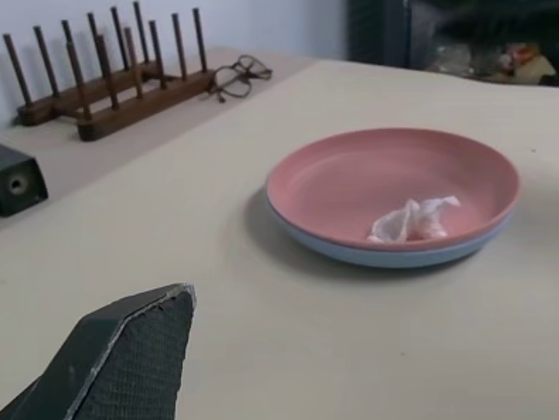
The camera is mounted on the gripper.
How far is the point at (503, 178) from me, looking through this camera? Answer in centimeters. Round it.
approximately 42 centimeters
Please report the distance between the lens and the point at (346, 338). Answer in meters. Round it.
approximately 0.31 meters
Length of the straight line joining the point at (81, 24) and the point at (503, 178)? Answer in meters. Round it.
approximately 0.54 meters
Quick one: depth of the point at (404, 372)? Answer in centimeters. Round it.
approximately 29 centimeters
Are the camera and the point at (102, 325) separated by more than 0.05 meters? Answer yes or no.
yes
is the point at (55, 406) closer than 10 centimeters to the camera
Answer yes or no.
yes
